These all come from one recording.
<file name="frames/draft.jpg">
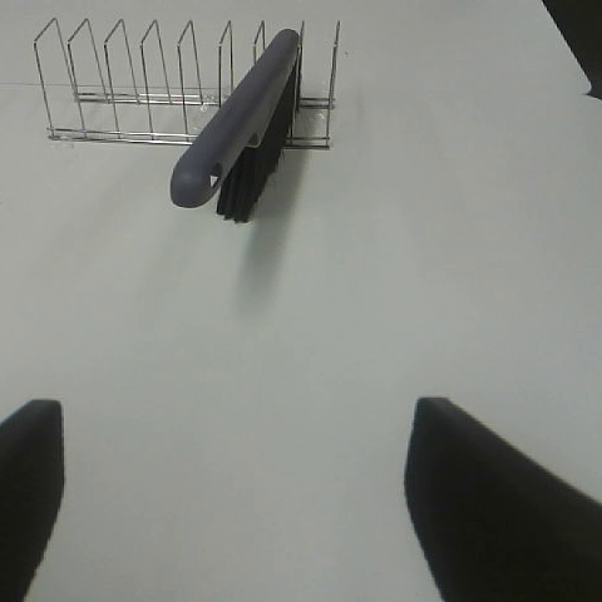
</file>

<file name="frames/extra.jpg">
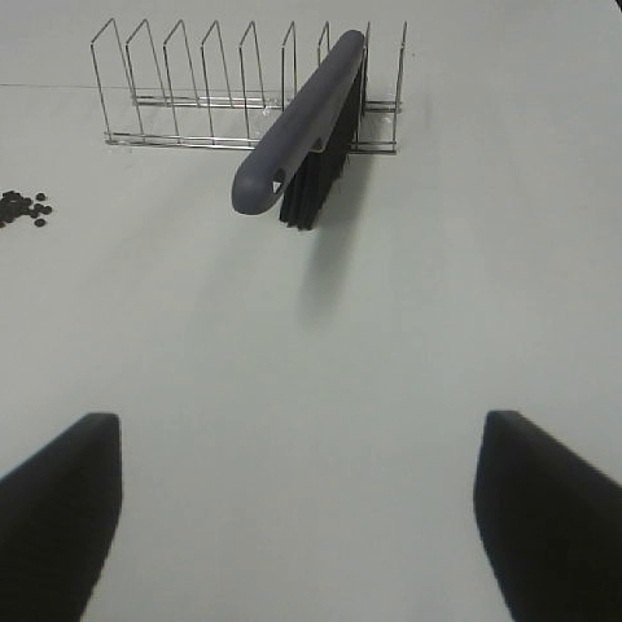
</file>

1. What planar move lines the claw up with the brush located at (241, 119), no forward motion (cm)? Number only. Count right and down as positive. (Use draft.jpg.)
[1.3, -1.7]
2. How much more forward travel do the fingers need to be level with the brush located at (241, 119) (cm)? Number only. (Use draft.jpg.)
37.5
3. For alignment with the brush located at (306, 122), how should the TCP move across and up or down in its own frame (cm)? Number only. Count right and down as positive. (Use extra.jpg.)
[1.4, -1.7]
